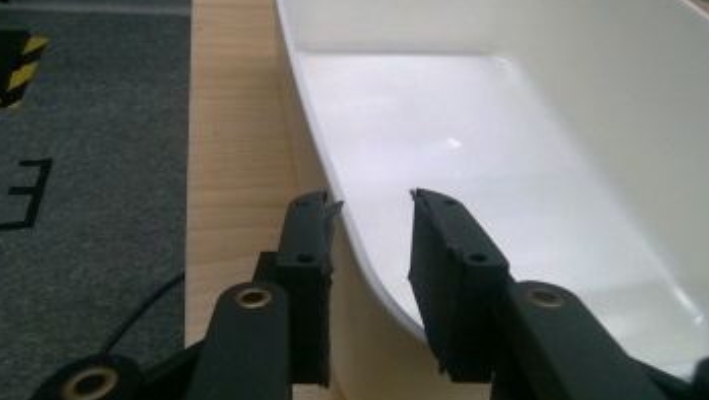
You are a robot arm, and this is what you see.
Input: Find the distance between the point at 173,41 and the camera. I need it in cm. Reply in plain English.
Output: In this image, the depth of the point at 173,41 is roughly 132.1 cm.
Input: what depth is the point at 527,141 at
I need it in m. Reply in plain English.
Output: The range from the camera to the point at 527,141 is 0.288 m.
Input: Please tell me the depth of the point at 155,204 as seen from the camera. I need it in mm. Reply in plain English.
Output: The distance between the lens and the point at 155,204 is 940 mm.
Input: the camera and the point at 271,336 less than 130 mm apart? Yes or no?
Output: yes
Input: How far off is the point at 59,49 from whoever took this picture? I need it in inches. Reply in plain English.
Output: The point at 59,49 lies at roughly 48.0 in from the camera.
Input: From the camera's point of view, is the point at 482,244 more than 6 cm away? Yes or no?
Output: yes
